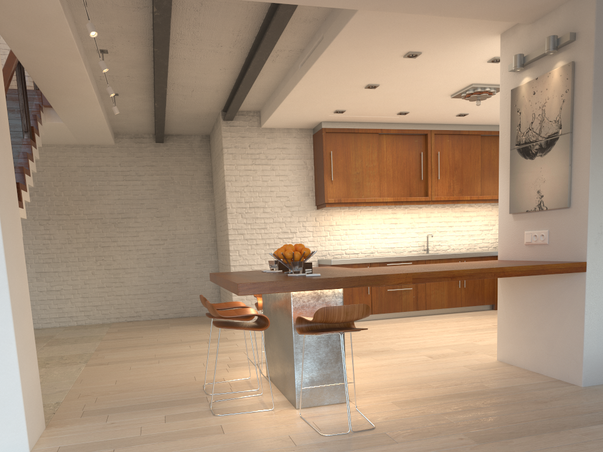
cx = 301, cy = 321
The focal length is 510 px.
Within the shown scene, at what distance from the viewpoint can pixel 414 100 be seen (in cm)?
626

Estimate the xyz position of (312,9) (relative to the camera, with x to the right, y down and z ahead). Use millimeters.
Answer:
(94, -2568, 4216)

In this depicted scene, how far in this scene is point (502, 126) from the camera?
173 inches

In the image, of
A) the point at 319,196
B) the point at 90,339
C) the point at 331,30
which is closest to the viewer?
the point at 331,30

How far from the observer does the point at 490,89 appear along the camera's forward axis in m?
5.76

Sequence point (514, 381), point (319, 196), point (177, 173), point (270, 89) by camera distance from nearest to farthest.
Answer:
1. point (514, 381)
2. point (270, 89)
3. point (319, 196)
4. point (177, 173)

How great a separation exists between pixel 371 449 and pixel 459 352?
8.62ft

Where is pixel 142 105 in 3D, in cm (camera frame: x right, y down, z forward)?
(-207, -283, 671)

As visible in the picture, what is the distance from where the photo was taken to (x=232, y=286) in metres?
3.23

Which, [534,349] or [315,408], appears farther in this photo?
[534,349]

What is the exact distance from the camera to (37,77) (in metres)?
5.00

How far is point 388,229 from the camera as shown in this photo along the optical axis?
801 cm

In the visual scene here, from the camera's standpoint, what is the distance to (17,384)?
115 inches

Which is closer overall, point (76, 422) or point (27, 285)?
point (27, 285)

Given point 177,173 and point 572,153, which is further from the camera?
point 177,173

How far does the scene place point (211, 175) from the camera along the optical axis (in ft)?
28.5

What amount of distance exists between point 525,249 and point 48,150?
719cm

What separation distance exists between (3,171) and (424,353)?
3865 millimetres

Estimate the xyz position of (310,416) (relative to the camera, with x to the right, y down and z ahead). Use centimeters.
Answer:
(6, 63, 339)

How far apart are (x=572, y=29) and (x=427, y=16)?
3.38ft

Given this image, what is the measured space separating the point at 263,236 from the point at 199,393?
12.7 ft

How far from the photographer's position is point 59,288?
8.28 meters

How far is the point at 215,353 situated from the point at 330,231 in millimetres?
3067
